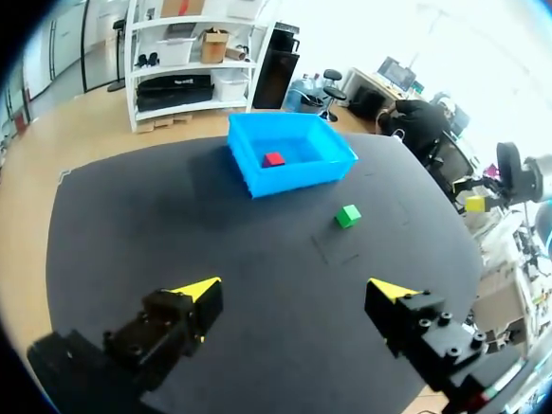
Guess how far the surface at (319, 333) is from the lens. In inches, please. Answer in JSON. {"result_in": 9.2}
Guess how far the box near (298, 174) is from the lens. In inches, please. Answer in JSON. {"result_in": 13.4}
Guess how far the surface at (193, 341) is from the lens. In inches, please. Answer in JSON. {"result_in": 2.6}
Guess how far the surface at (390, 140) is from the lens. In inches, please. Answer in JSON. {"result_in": 27.3}
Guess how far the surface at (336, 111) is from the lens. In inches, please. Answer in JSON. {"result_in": 97.9}
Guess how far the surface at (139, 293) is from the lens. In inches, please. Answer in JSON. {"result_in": 8.1}
